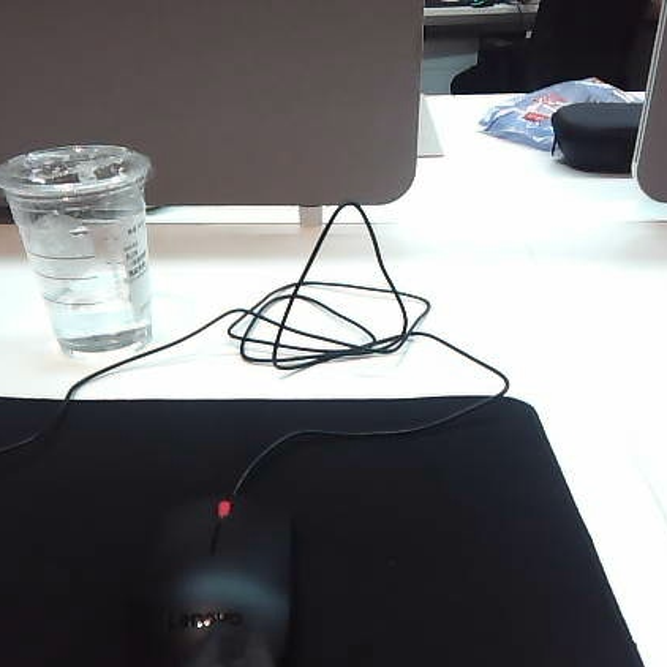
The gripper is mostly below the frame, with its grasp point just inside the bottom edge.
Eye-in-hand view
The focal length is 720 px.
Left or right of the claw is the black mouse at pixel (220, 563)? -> Left.
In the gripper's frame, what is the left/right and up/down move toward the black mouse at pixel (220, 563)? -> Left by 26 mm, down by 118 mm.
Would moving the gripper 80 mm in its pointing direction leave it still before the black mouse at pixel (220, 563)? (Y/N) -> Y.
